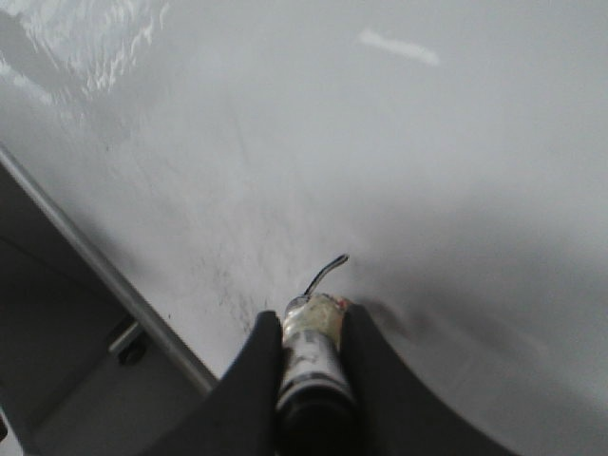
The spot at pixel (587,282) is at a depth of 4.8in.
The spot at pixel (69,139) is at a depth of 12.5in.
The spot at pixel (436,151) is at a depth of 5.6in.
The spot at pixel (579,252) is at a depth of 4.8in.
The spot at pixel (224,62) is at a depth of 7.6in.
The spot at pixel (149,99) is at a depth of 9.2in.
